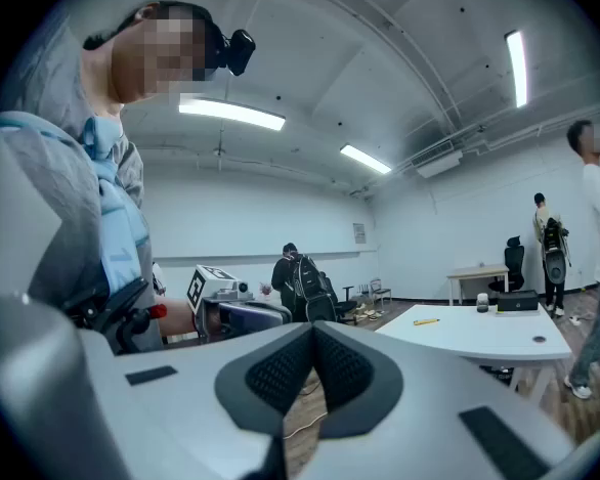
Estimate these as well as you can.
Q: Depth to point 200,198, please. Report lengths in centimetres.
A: Approx. 237.2 cm.
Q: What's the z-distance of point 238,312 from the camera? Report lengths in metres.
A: Approx. 0.185 m.
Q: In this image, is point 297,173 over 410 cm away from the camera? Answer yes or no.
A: No.
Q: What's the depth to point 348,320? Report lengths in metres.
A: Approx. 2.504 m.
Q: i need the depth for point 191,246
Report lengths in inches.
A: Approx. 86.9 in.
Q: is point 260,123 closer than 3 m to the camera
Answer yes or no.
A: Yes.
